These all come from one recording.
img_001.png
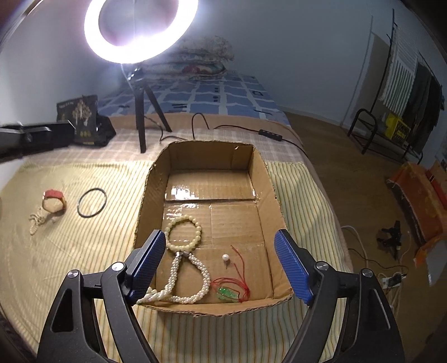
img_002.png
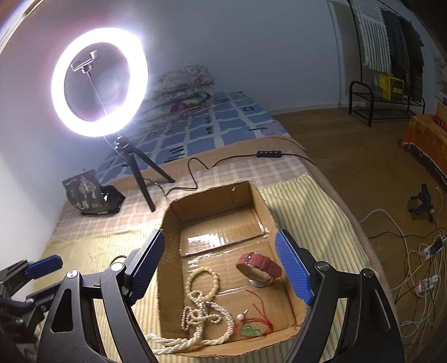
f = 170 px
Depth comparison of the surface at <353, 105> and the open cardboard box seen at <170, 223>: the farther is the surface at <353, 105>.
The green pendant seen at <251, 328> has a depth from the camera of seven inches.
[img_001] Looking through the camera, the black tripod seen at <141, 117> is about fourteen inches away.
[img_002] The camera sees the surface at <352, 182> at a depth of twenty-eight inches.
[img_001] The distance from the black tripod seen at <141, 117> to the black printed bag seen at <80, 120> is eight inches.
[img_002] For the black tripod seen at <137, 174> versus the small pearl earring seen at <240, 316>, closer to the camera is the small pearl earring.
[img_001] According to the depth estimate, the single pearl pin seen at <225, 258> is nine inches from the camera.
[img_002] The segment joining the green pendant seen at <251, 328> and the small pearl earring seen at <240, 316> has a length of one inch.
